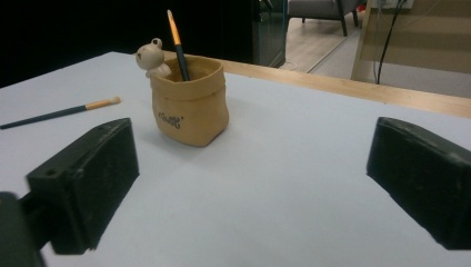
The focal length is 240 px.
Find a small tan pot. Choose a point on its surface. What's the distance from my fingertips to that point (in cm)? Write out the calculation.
Where the fingertips would meet: at (254, 147), depth ≈ 11.2 cm
Small tan pot: at (189, 102), depth ≈ 23.2 cm
Ahead = object depth − fingertip depth = 23.2 − 11.2 = 12.0 cm
Right of the fingertips ≈ -5.3 cm
Down from the fingertips ≈ -3.6 cm
Total distance = √(ahead² + right² + down²) = √(12.0² + (-5.3)² + (-3.6)²) = 13.6 cm
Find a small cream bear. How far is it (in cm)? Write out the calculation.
Position in the image: (149, 55)
Edge pixels: (147, 45), (156, 75)
Apparent size = √((156 − 147)² + (75 − 45)²) = 31 px
Actual size ≈ 2.8 cm
Distance = focal length × actual size / apparent size = 240 × 2.8 / 31 = 21.7 cm
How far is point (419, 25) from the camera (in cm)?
113.3
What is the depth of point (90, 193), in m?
0.064
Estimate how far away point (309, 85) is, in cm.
41.3
